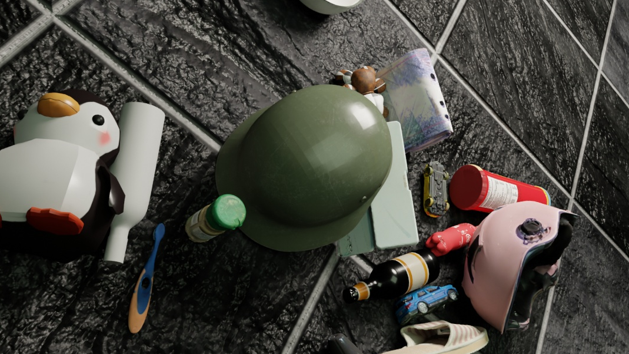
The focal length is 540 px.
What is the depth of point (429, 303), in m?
0.878
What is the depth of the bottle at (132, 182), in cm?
65.5
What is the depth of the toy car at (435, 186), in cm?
100.0
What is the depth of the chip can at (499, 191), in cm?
107.3
